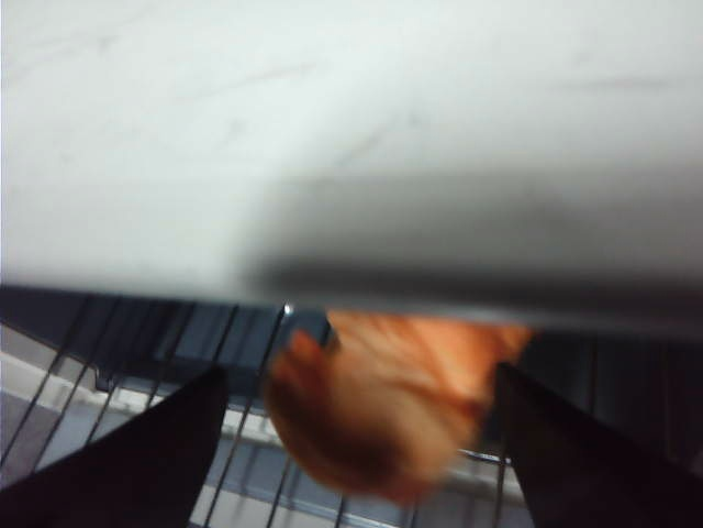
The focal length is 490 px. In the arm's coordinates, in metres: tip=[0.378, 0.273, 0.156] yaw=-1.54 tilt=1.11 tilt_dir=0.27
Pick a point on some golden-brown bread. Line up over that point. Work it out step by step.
Golden-brown bread: pixel (375, 409)
Going straight down, the gripper lands at: (364, 381)
Offset right in the image ≈ -0.002 m
Offset up in the image ≈ -0.002 m
Image right, in the arm's axes = (cos(yaw), sin(yaw)) = (cos(-1.54), sin(-1.54)) = (0.031, -1.000)
Image up, in the arm's axes = (-sin(yaw), cos(yaw)) = (1.000, 0.031)
Move = offset right × image right + offset up × image up = -0.002 × (0.031, -1.000) + (-0.002) × (1.000, 0.031) = (-0.002, 0.002) m
Goal = tip + move = (0.378, 0.273) + (-0.002, 0.002) = (0.376, 0.275) m
Length of the move = √((-0.002)² + 0.002²) = 0.003 m
Lined up already (within 0.02 m)? 0.003 < 0.02, so yes
